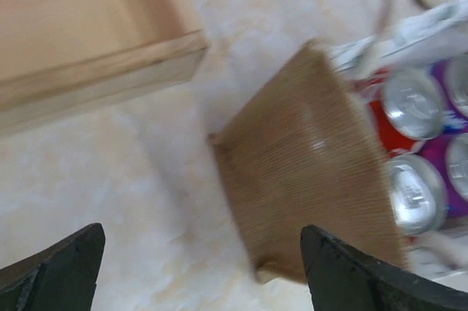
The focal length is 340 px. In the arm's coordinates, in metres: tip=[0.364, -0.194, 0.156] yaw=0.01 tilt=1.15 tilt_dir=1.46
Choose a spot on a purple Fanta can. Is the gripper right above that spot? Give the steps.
Purple Fanta can: at (453, 73)
Spot straight below the gripper: (161, 256)
Gap right in the image ~ 0.199 m
Gap up in the image ~ 0.129 m
Image right, in the arm's axes = (cos(yaw), sin(yaw)) = (cos(0.01), sin(0.01)) = (1.000, 0.010)
Image up, in the arm's axes = (-sin(yaw), cos(yaw)) = (-0.010, 1.000)
Move = gap right * image right + gap up * image up = 0.199 * (1.000, 0.010) + 0.129 * (-0.010, 1.000) = (0.198, 0.131) m
New position = tip + move = (0.364, -0.194) + (0.198, 0.131) = (0.562, -0.063) m
Distance to move = sqrt(0.198**2 + 0.131**2) = 0.237 m
Lined up (within 0.02 m)? 0.237 >= 0.02, so no
